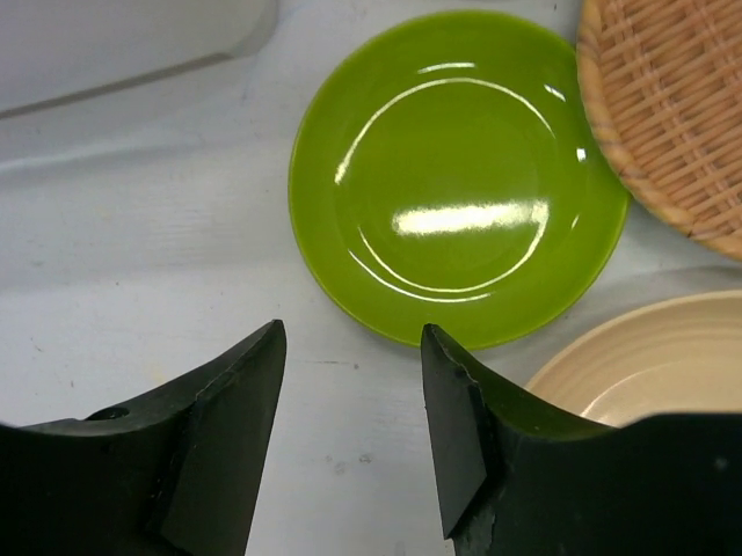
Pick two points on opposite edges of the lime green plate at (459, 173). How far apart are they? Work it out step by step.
Actual size ≈ 15.0 cm
Edges: (390, 29), (509, 339)
Size in the image = √((509 - 390)² + (339 - 29)²) = 332 px
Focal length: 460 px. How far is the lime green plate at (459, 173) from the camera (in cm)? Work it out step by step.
Distance from the camera = focal length × actual size / size in the image = 460 × 15.0 / 332 = 20.8 cm
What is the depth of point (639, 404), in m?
0.200
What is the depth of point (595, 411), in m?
0.205
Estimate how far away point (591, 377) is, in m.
0.204
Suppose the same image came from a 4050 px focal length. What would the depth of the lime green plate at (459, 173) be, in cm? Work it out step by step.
Distance from the camera = focal length × actual size / size in the image = 4050 × 15.0 / 332 = 183.0 cm
